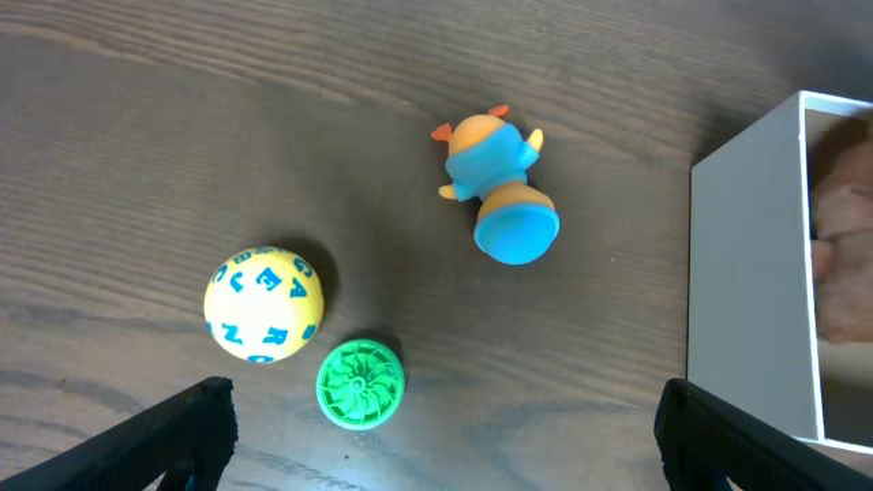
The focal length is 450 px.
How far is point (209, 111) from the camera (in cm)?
32.7
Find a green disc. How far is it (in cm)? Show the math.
Position in the image: (359, 382)
Endpoints: (336, 421), (385, 346)
Span in pixels = √((385 - 336)² + (421 - 346)²) = 90 px
True span ≈ 5.1 cm
Depth = focal length · true span / span in pixels = 450 · 5.1 / 90 = 25.5 cm
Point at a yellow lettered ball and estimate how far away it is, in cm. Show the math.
Position in the image: (265, 300)
Endpoints: (205, 304), (322, 304)
Span in pixels = 322 - 205 = 117 px
True span ≈ 6.1 cm
Depth = focal length · true span / span in pixels = 450 · 6.1 / 117 = 23.5 cm
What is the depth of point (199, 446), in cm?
8.7
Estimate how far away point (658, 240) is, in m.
0.324
